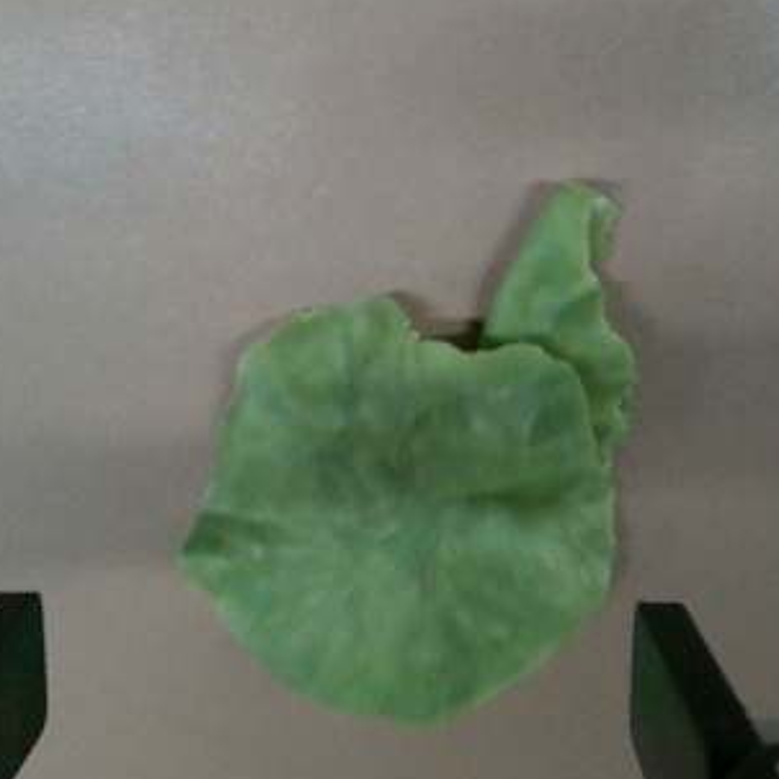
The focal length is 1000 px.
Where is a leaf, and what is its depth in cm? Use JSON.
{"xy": [403, 532], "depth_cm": 25.0}
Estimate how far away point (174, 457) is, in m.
0.26
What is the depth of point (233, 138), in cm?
24.0
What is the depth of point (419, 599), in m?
0.26
